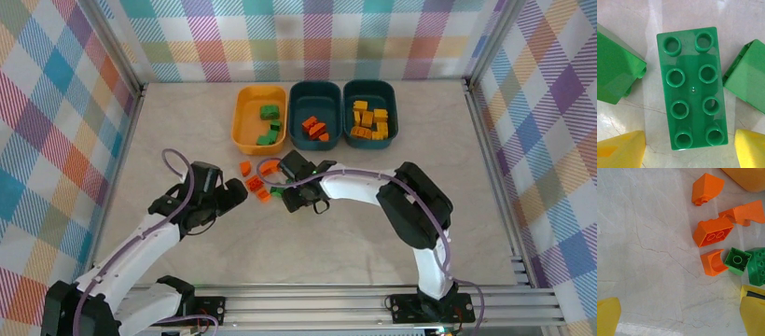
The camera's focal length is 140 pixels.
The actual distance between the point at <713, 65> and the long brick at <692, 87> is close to 16 mm.
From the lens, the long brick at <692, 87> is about 72 mm away.
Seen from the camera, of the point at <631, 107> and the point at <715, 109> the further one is the point at <631, 107>.
